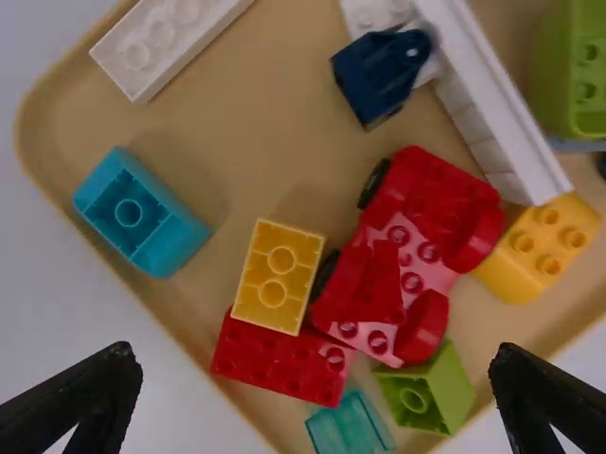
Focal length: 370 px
(1) the tray located at (276, 104) further than 0.1m from cam
[1] No
[2] Yes
Solution: [2]
(2) Distance of the surface at (528, 107) from the lens?
[1] 0.241m
[2] 0.171m
Solution: [2]
(3) What's the z-distance of the surface at (42, 379) from the camera?
[1] 0.202m
[2] 0.119m
Solution: [1]
(4) What's the camera's distance to the surface at (360, 59)?
[1] 0.102m
[2] 0.155m
Solution: [2]
(5) What distance is the surface at (169, 125) from the camera at?
[1] 0.190m
[2] 0.104m
Solution: [1]
(6) Find the distance between the surface at (254, 55) and the camera.
[1] 0.187m
[2] 0.097m
Solution: [1]
(7) From this vantage point, how far off is the surface at (586, 346)?
[1] 0.485m
[2] 0.771m
[3] 0.192m
[4] 0.305m
Solution: [3]
(8) How much distance separates the camera from the surface at (278, 90)?
[1] 0.187m
[2] 0.860m
[3] 0.088m
[4] 0.401m
Solution: [1]
